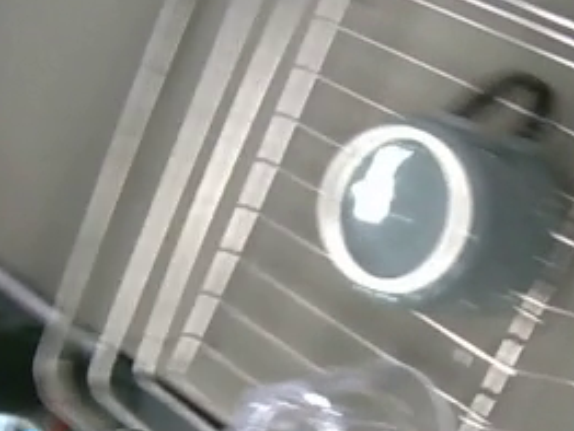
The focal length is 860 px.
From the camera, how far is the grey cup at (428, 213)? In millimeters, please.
361 millimeters
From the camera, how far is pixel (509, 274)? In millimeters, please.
375 millimeters
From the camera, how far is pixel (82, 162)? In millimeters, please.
666 millimeters
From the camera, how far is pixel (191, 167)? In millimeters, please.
600 millimeters
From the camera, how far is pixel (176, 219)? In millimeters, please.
604 millimeters
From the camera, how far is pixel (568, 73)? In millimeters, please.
448 millimeters
